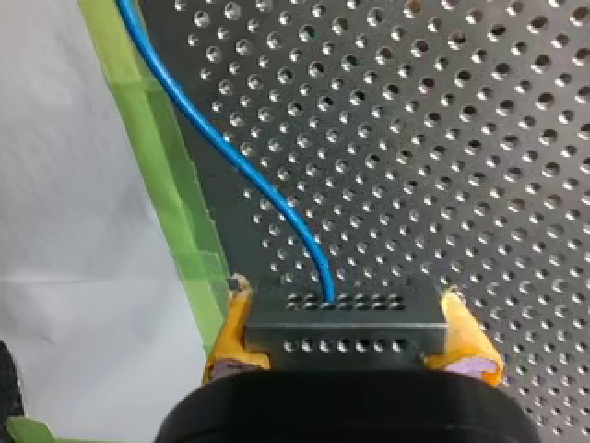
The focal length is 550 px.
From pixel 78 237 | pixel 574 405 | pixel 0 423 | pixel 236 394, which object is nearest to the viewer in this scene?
pixel 236 394

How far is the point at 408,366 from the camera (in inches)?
4.35

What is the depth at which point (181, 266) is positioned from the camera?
43.1cm

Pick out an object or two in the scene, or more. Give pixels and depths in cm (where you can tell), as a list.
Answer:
- blue cable (246, 170)
- grey connector (345, 335): 10.9 cm
- perforated table (542, 185): 31.5 cm

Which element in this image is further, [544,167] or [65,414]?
[65,414]

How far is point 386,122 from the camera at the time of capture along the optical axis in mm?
326

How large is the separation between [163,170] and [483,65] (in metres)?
0.22

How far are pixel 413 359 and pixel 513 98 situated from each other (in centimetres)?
23.0

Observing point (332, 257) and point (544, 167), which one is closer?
point (544, 167)

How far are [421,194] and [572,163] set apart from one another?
87mm

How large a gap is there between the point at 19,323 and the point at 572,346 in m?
0.48

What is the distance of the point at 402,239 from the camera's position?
360mm

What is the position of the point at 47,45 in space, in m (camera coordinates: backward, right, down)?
(-0.373, -0.158, -0.112)

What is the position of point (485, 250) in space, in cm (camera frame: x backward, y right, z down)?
(-34.6, 12.2, 1.8)

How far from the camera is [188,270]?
1.413 ft

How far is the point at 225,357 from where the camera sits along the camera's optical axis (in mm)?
112

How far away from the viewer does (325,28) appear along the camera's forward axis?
310mm

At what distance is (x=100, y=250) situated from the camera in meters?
0.46
